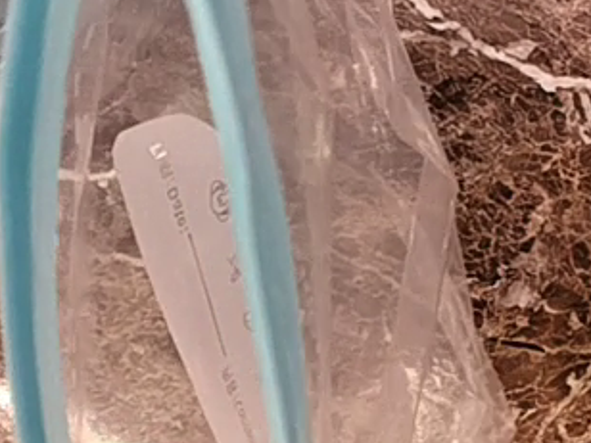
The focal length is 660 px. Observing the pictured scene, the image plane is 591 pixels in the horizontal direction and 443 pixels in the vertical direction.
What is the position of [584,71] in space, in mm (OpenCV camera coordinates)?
(114, -58, 239)

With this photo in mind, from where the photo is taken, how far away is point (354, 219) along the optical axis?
0.761 ft

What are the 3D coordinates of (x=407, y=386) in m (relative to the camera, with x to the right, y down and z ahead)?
(0.040, 0.059, 0.227)

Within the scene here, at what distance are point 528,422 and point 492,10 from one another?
16.2 centimetres

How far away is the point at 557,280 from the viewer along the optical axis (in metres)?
0.23

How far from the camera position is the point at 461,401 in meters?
0.23

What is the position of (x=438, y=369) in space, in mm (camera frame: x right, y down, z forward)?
(51, 54, 230)

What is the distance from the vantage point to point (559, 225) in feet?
0.77

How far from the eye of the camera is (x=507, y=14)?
246mm

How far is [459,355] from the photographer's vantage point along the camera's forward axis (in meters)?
0.23

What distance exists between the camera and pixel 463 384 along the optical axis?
0.23m

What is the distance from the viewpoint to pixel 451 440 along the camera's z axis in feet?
0.75

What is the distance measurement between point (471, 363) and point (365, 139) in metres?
0.09

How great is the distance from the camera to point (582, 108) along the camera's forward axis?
23.7 cm
